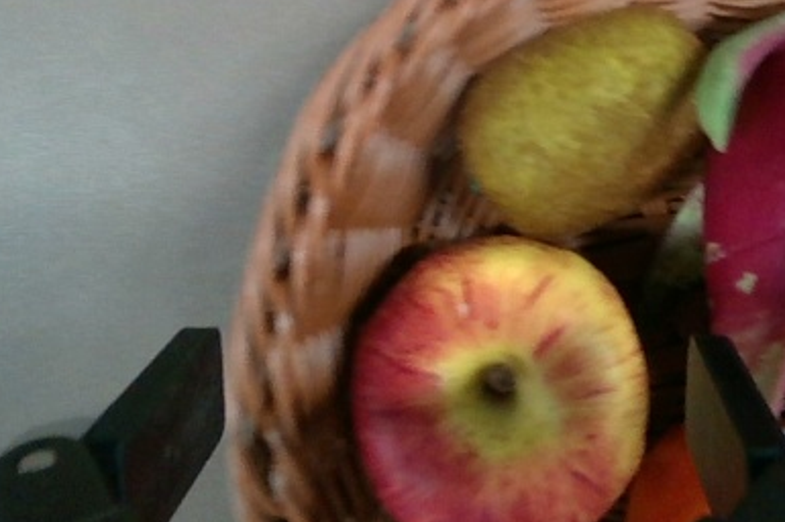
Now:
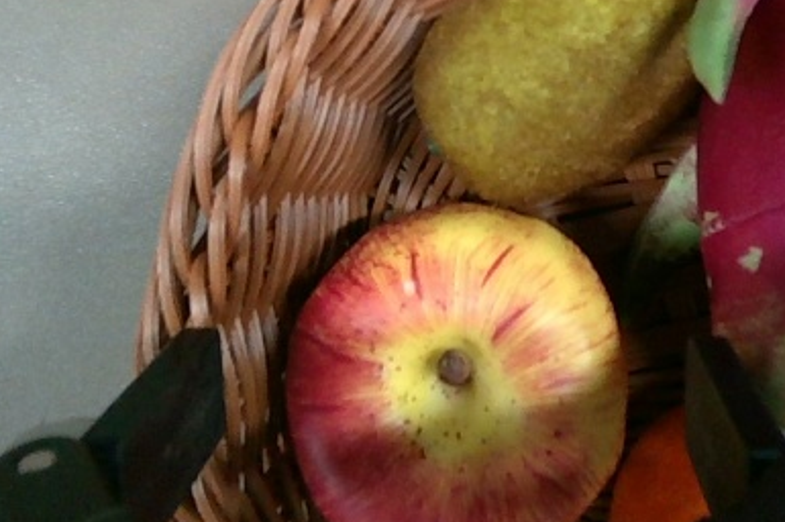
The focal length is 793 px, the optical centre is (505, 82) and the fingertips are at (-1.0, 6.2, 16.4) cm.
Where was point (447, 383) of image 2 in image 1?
[495, 393]
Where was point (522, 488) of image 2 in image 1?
[560, 483]
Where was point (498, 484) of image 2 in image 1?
[539, 479]
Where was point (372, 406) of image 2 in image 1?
[431, 412]
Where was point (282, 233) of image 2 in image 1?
[349, 260]
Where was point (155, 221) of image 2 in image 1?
[230, 247]
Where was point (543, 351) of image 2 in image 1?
[578, 366]
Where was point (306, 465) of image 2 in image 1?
[373, 462]
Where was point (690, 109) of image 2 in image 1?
[698, 154]
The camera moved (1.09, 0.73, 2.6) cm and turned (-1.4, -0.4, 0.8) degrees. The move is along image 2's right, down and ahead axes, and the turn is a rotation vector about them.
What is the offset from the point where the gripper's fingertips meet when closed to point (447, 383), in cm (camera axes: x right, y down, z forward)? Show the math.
Match in image 1: (495, 393)
Lens distortion: small
Corrected for the turn = (495, 393) rotated by (1.4, 0.4, -0.8) degrees = (505, 371)
Parallax in x = 505 - 447 = 58 px
Pixels from centre = 505 - 505 = 0 px
Depth = (focal length * move right - pixels from centre * move ahead) / parallax = (793 * 1.09 - 0 * 2.6) / 58 = (864.37 - 0) / 58 = 864.37 / 58 = 14.9 cm
Right of the camera = (x - centre x) * depth / focal length = (447 - 505) * 14.9 / 793 = -1.1 cm
Down from the camera = (y - centre y) * depth / focal length = (383 - 82) * 14.9 / 793 = 5.7 cm
From the fingertips = (right, down, depth) - fingertips = (-1.1, 5.7, 14.9) - (-1.0, 6.2, 16.4) = (-0.1, -0.5, -1.5) cm
Between the fingers? yes
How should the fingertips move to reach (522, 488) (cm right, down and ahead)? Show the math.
Match in image 1: (560, 483)
Lens distortion: small
Corrected for the turn = (560, 483) rotated by (1.4, 0.4, -0.8) degrees = (570, 458)
Parallax in x = 570 - 522 = 48 px
Pixels from centre = 570 - 505 = 65 px
Depth = (focal length * move right - pixels from centre * move ahead) / parallax = (793 * 1.09 - 65 * 2.6) / 48 = (864.37 - 169) / 48 = 695.37 / 48 = 14.5 cm
Right of the camera = (x - centre x) * depth / focal length = (522 - 505) * 14.5 / 793 = 0.3 cm
Down from the camera = (y - centre y) * depth / focal length = (488 - 82) * 14.5 / 793 = 7.4 cm
From the fingertips = (right, down, depth) - fingertips = (0.3, 7.4, 14.5) - (-1.0, 6.2, 16.4) = (1.3, 1.2, -1.9) cm
Between the fingers? maybe
